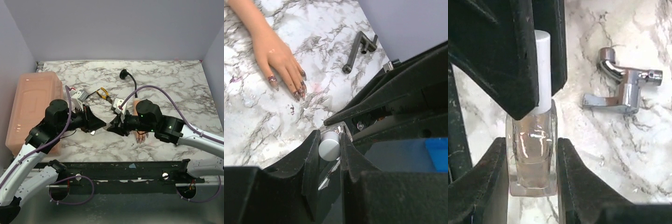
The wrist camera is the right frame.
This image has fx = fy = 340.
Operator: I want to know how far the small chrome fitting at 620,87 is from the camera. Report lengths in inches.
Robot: 15.9
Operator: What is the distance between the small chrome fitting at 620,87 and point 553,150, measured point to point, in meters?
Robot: 0.287
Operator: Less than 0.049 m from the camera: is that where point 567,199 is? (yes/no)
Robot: No.
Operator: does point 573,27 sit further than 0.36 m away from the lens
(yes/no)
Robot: Yes.
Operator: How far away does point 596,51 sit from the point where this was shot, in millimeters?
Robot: 444
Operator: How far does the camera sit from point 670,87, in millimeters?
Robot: 428
